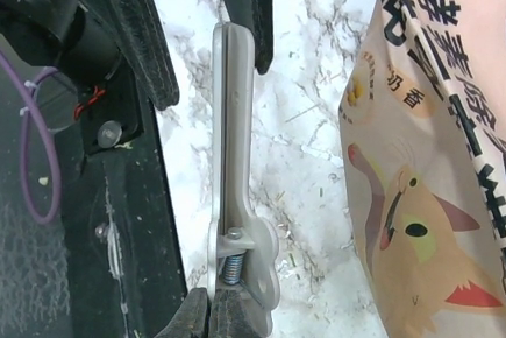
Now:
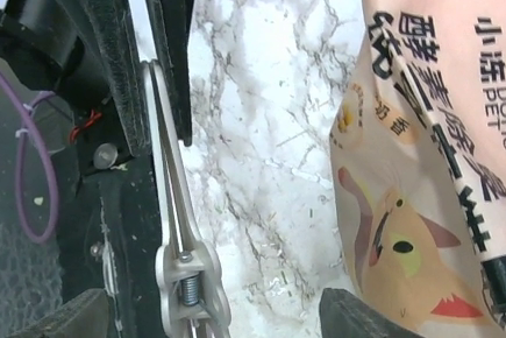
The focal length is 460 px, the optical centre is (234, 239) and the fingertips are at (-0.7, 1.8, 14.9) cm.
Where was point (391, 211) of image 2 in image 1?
[404, 191]
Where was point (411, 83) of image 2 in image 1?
[426, 49]
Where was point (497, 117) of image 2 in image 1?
out of view
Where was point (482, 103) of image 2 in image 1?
out of view
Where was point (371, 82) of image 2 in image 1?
[383, 49]
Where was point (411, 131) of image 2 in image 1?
[426, 103]
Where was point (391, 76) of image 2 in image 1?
[405, 42]
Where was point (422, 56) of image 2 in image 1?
[440, 19]
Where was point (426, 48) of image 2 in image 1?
[444, 9]
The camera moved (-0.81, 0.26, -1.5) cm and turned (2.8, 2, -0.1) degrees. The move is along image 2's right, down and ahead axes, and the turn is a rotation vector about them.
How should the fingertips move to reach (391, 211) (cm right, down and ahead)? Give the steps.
Same point in image 1: (404, 191)
Lens distortion: small
Corrected for the turn = (404, 191) rotated by (-2.8, -2, 0.1) degrees = (385, 214)
Disparity in x = 385 - 391 = -6 px, too small to triangulate
Estimated depth: about 25.6 cm
Right of the camera = (x - centre x) * depth / focal length = (391 - 234) * 25.6 / 460 = 8.7 cm
Down from the camera = (y - centre y) * depth / focal length = (211 - 239) * 25.6 / 460 = -1.6 cm
Offset = (right, down, depth) - fingertips = (8.7, -1.6, 25.6) - (-0.7, 1.8, 14.9) = (9.4, -3.4, 10.7) cm
Between the fingers? no
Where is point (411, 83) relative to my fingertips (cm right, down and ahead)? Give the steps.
Same point in image 1: (426, 49)
Lens distortion: small
Corrected for the turn = (426, 49) rotated by (-2.8, -2, 0.1) degrees = (404, 77)
Disparity in x = 404 - 411 = -7 px, too small to triangulate
Estimated depth: about 19.9 cm
Right of the camera = (x - centre x) * depth / focal length = (411 - 234) * 19.9 / 460 = 7.7 cm
Down from the camera = (y - centre y) * depth / focal length = (83 - 239) * 19.9 / 460 = -6.7 cm
Offset = (right, down, depth) - fingertips = (7.7, -6.7, 19.9) - (-0.7, 1.8, 14.9) = (8.4, -8.5, 5.0) cm
Between the fingers? no
